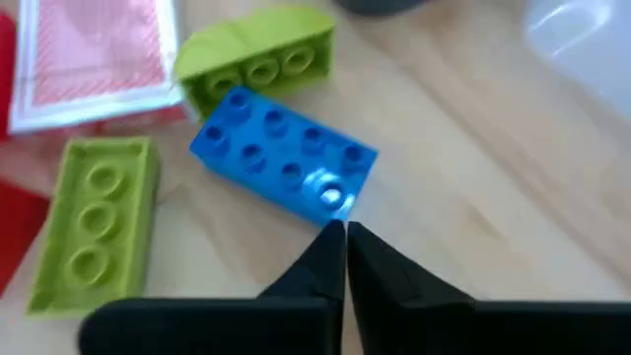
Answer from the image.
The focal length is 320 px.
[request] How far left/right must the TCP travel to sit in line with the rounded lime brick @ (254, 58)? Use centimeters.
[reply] 3.5 cm left.
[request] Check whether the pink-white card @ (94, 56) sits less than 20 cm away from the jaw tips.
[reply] Yep.
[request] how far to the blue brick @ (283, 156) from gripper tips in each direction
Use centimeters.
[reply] 2.2 cm left, 2.2 cm up, 1.6 cm forward.
